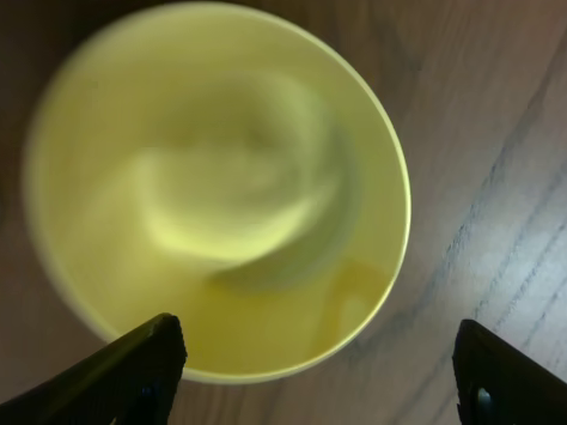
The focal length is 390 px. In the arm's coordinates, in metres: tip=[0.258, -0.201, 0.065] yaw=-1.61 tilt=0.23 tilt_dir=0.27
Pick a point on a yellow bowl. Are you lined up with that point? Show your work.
Yellow bowl: at (273, 299)
Where the gripper would land: (326, 252)
Offset right in the image ≈ -0.021 m
Offset up in the image ≈ -0.018 m
Image right, in the arm's axes = (cos(yaw), sin(yaw)) = (cos(-1.61), sin(-1.61)) = (-0.039, -0.999)
Image up, in the arm's axes = (-sin(yaw), cos(yaw)) = (0.999, -0.039)
Move = offset right * image right + offset up * image up = -0.021 * (-0.039, -0.999) + (-0.018) * (0.999, -0.039) = (-0.017, 0.022) m
New position = tip + move = (0.258, -0.201) + (-0.017, 0.022) = (0.241, -0.179) m
Distance to move = sqrt((-0.017)^2 + 0.022^2) = 0.028 m
Lined up (within 0.02 m)? 0.028 >= 0.02, so no
